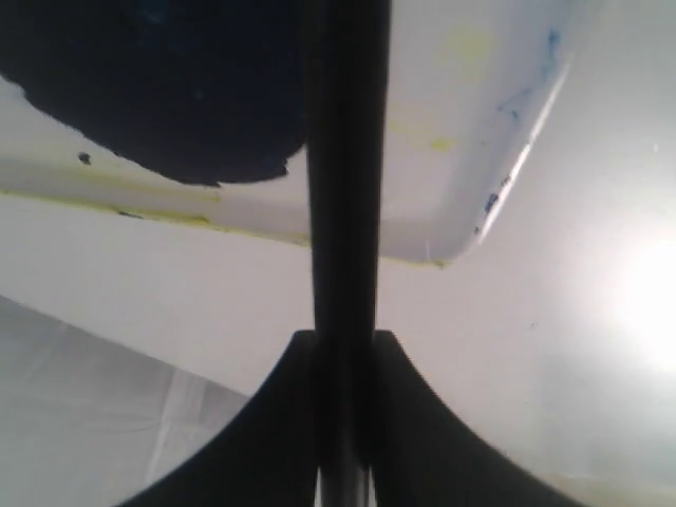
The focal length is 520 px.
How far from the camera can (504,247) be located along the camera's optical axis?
0.764 ft

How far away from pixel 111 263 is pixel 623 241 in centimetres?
30.6

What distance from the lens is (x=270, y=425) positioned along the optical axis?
7.9 centimetres

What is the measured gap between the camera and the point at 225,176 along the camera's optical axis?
0.724 ft

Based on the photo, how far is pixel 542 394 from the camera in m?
0.426

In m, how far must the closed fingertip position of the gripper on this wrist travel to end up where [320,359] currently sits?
0.020

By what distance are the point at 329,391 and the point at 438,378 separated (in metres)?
0.368

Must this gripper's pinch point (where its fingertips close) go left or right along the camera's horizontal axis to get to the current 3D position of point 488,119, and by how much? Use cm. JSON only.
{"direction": "right", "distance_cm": 4.5}

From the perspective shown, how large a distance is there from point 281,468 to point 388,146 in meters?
0.132

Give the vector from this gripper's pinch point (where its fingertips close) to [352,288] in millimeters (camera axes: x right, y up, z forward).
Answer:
(1, 21, -27)

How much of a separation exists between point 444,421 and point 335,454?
0.036 meters

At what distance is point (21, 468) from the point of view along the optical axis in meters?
0.539

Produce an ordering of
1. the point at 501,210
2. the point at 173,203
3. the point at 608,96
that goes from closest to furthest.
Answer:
the point at 608,96, the point at 501,210, the point at 173,203

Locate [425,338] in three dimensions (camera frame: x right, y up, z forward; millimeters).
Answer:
(61, -76, 362)

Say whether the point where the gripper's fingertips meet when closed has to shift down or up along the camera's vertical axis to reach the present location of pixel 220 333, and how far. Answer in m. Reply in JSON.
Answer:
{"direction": "down", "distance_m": 0.062}

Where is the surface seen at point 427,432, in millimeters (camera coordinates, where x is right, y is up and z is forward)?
(13, -30, 76)

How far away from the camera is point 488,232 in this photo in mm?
224

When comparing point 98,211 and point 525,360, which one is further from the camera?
point 525,360

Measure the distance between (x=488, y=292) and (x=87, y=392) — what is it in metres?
0.513

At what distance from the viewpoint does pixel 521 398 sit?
449 millimetres

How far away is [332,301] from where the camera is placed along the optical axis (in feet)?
0.310

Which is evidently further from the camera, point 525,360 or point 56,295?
point 56,295

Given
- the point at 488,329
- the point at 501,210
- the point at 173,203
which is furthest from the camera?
the point at 488,329

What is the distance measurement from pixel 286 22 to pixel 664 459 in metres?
0.611

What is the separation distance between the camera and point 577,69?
0.142m

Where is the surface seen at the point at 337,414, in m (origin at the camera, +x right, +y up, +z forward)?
(0.000, -0.037, 0.103)

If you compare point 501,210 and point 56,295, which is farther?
point 56,295
